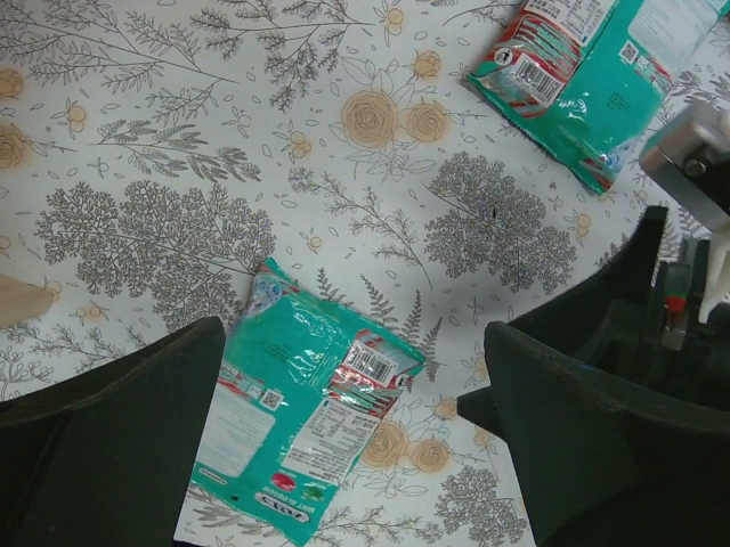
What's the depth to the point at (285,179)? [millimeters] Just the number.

309

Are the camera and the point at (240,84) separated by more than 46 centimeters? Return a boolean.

false

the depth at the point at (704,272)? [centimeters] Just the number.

17.5

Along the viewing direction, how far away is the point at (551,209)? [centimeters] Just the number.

33.5

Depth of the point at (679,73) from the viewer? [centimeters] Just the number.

31.4

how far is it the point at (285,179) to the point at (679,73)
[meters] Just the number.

0.289

